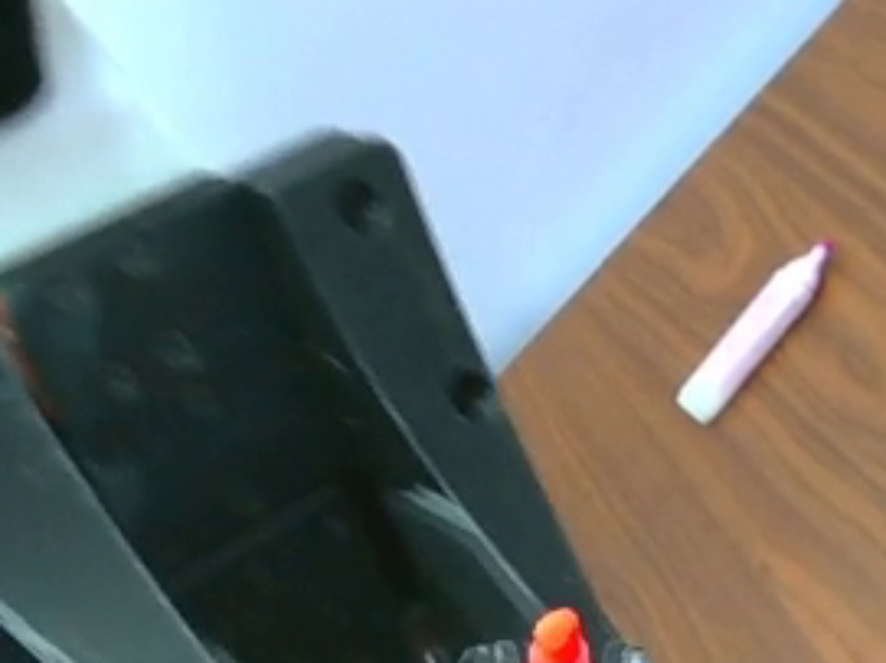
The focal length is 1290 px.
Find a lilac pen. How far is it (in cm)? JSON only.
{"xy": [792, 289], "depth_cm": 59.3}
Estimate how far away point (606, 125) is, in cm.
71.1
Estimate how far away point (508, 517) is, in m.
0.183
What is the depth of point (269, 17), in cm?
61.4
